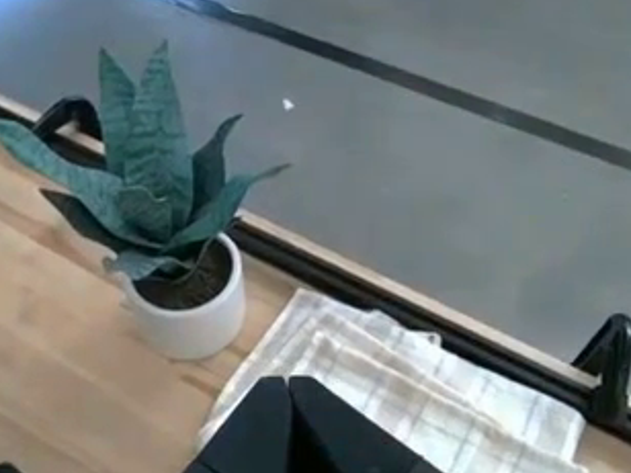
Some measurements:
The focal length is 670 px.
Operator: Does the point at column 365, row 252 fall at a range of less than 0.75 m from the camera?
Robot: No
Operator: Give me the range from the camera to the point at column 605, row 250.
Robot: 1.755 m
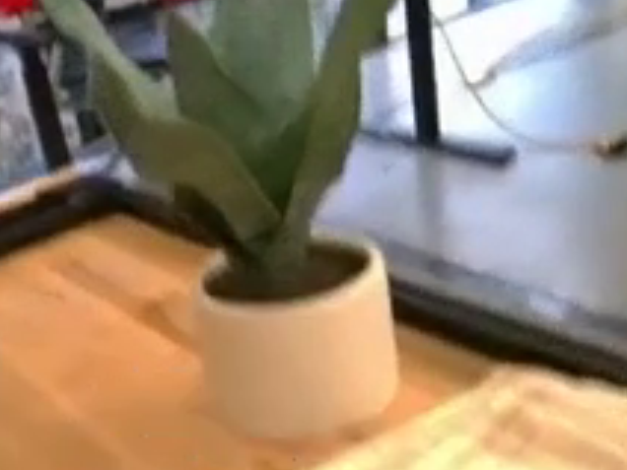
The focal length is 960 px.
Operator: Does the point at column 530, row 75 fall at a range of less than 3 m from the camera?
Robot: No
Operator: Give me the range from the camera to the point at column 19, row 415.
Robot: 0.534 m
